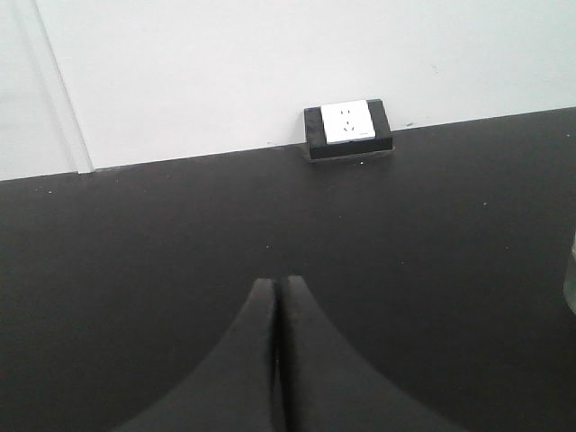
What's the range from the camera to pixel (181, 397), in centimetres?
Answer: 6.6 cm.
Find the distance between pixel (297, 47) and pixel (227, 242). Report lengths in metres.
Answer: 0.395 m.
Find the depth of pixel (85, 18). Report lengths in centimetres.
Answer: 74.3 cm.
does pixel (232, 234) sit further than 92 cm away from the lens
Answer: No.
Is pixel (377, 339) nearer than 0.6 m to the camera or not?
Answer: Yes.
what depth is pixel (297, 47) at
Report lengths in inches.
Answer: 30.8 in.
